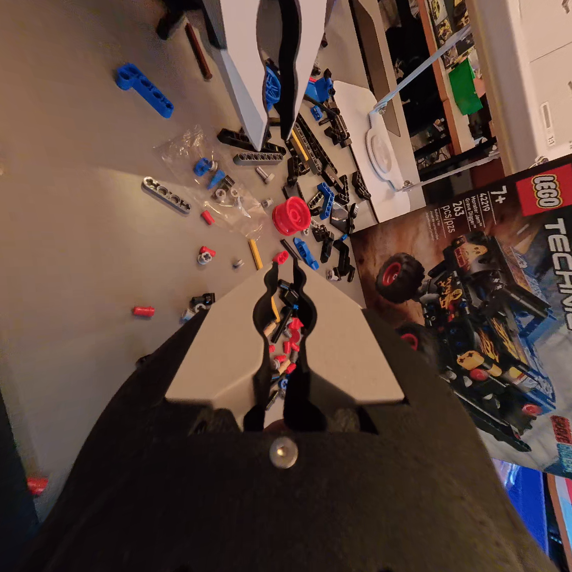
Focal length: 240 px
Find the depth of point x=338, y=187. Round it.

0.30 m.

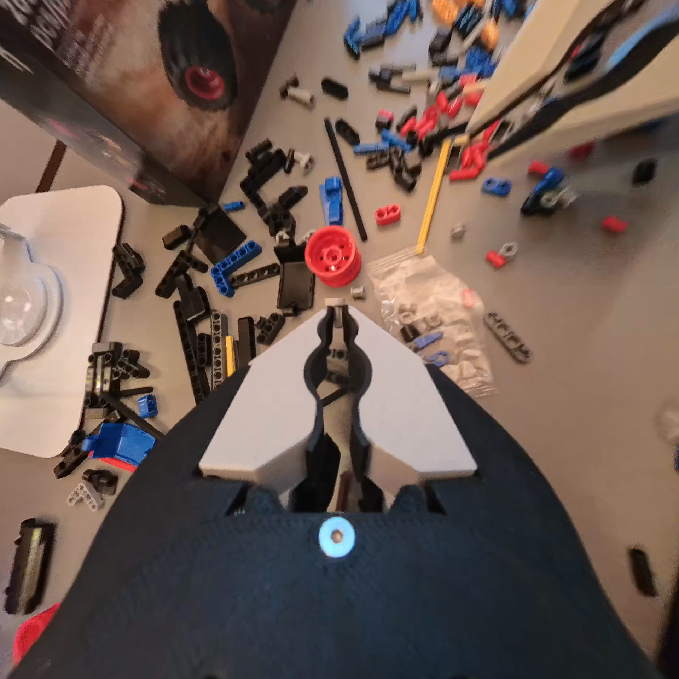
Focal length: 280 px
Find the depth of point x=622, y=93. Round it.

0.08 m.

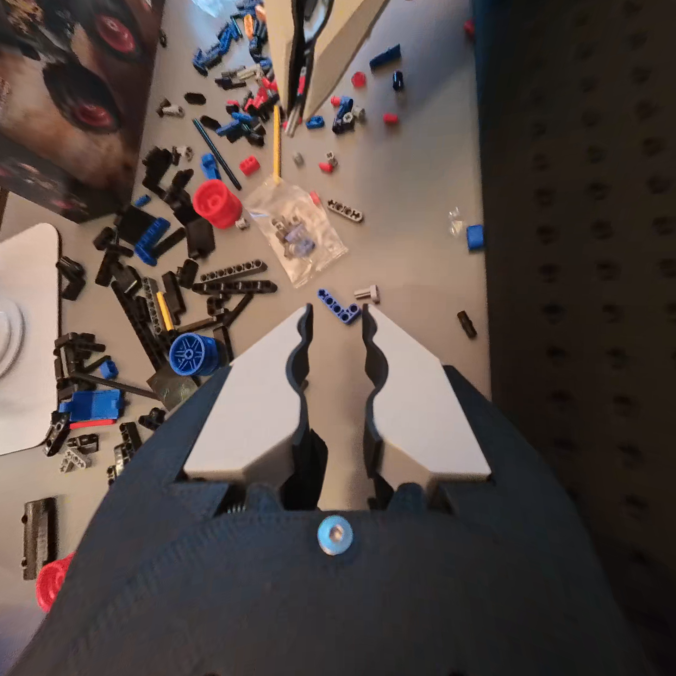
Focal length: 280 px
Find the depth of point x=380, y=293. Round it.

0.19 m.

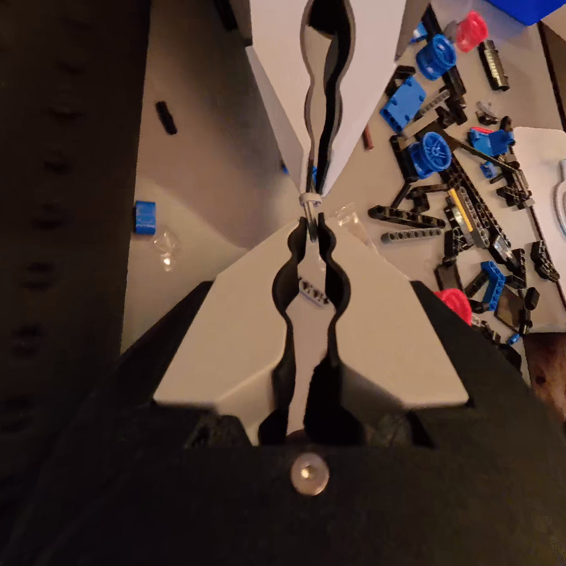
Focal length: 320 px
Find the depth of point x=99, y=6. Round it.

0.14 m.

